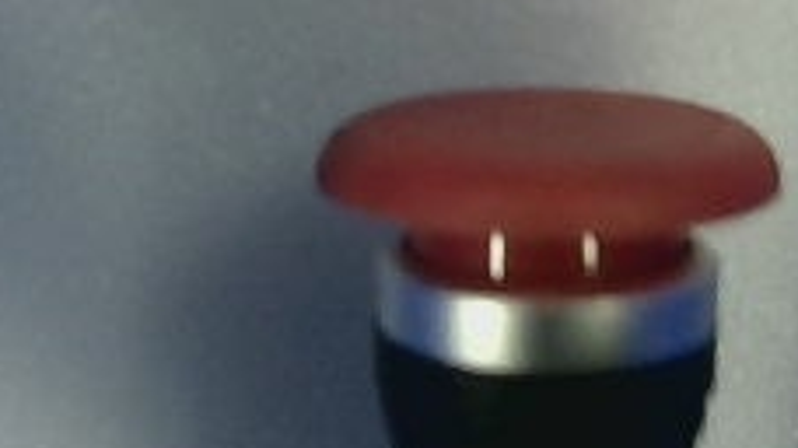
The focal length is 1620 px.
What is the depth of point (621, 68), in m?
0.167
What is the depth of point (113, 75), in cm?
16.9
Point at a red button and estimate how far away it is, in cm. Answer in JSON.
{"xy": [537, 190], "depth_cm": 14.1}
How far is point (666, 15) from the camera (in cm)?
16.5
